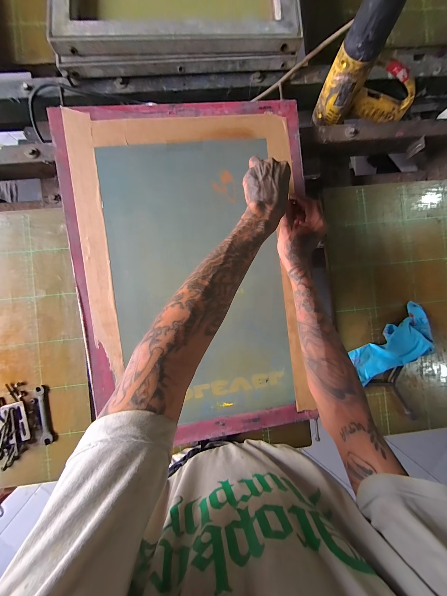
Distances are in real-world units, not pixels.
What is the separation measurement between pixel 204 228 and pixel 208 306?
9.97 inches

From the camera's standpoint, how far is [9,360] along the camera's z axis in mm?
460

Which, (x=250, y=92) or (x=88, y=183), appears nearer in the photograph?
(x=88, y=183)

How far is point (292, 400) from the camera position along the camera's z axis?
1.505ft

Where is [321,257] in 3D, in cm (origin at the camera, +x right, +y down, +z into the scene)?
(24.2, -10.0, 52.2)

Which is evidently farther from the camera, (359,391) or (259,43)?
(259,43)

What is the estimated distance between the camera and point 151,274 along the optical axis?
419mm

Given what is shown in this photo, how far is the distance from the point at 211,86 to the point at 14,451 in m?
0.878

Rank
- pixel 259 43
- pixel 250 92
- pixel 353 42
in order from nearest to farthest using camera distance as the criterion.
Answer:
pixel 353 42 → pixel 259 43 → pixel 250 92

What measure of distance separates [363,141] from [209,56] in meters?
0.365

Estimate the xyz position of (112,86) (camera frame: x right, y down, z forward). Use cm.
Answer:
(-23.0, -44.0, 44.1)

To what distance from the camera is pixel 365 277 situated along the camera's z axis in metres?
0.502

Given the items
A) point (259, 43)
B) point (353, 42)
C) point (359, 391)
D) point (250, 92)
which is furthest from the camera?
point (250, 92)

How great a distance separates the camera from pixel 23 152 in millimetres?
428

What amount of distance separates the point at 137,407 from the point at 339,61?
628 mm

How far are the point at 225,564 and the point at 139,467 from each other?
13.1 cm

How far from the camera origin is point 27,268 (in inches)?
18.41

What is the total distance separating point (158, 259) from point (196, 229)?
0.098 m

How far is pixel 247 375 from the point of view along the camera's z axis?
1.457 ft

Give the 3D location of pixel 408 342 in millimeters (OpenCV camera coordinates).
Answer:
(401, 97, 458)

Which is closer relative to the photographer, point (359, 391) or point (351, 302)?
point (359, 391)

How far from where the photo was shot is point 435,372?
504 millimetres

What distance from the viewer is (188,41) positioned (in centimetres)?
40.4
